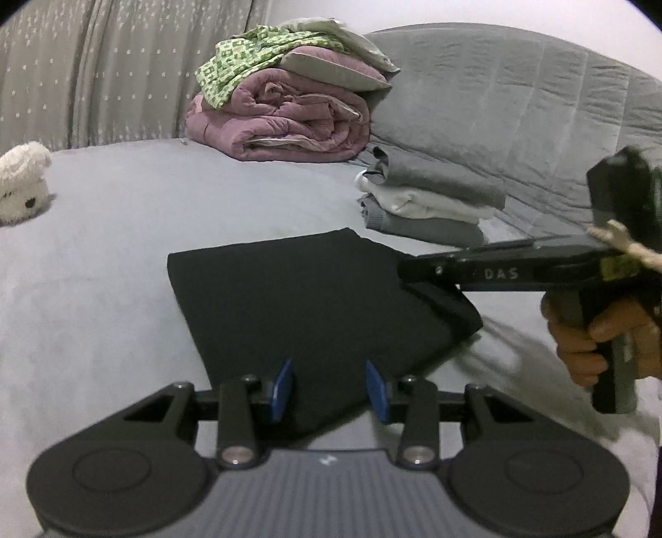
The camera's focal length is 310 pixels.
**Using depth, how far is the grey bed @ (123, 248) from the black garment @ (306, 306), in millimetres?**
Just about 213 millimetres.

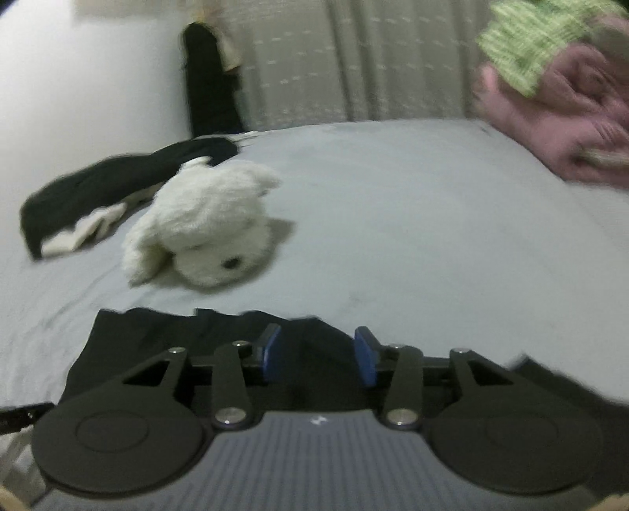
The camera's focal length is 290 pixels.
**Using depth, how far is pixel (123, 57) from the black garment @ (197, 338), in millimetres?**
Just about 2118 millimetres.

